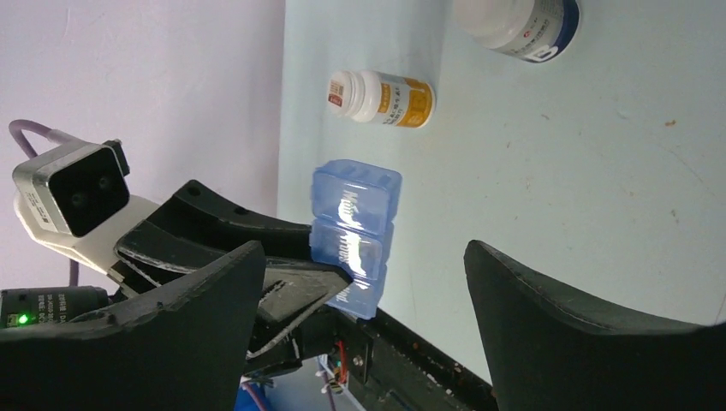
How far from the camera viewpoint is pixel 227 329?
0.110 m

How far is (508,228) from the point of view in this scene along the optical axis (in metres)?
0.317

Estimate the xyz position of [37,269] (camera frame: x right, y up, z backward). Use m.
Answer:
(-0.539, -0.102, -0.598)

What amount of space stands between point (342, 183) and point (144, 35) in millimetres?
638

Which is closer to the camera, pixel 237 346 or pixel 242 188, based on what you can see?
pixel 237 346

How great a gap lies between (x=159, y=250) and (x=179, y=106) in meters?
0.564

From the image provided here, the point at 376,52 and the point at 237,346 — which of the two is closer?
the point at 237,346

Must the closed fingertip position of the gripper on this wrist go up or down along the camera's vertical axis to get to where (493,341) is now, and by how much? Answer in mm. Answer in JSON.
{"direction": "down", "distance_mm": 26}

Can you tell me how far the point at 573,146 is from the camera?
269 mm

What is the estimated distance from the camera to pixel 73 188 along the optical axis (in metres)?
0.192

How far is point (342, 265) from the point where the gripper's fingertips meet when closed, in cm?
4.5

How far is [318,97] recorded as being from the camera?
59.4cm

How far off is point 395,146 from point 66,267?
0.596 meters

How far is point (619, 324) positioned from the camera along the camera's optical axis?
6.7 centimetres

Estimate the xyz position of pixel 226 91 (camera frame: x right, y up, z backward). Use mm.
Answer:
(-268, 222, -703)

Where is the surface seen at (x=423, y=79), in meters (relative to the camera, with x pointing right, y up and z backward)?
(0.062, 0.137, -0.395)

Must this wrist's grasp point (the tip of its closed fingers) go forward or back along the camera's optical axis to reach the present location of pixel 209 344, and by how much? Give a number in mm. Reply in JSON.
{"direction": "back", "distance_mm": 51}

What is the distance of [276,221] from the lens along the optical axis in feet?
0.748

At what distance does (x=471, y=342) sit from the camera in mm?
355

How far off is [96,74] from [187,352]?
68.7cm

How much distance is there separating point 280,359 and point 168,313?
0.433m

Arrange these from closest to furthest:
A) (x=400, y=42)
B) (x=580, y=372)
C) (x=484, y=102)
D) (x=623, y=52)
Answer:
(x=580, y=372), (x=623, y=52), (x=484, y=102), (x=400, y=42)

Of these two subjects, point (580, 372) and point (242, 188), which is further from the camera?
point (242, 188)

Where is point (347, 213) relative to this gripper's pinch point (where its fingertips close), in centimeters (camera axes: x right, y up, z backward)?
(-0.8, 1.4, -2.7)

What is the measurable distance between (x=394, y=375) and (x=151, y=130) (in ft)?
1.883

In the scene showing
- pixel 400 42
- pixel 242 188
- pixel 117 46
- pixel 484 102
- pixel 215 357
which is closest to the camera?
pixel 215 357

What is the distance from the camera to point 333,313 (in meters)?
0.557
